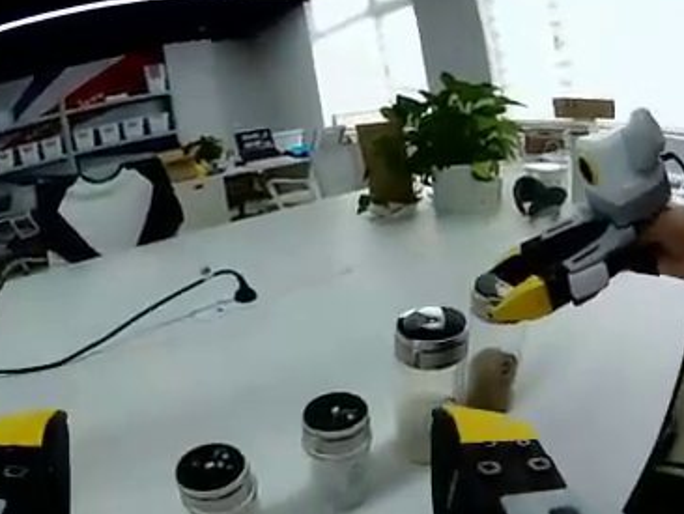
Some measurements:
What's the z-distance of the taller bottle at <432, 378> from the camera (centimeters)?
roughly 26.2 cm
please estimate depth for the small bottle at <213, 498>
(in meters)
roughly 0.179 m
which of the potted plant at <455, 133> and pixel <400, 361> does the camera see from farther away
the potted plant at <455, 133>
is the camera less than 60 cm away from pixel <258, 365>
yes
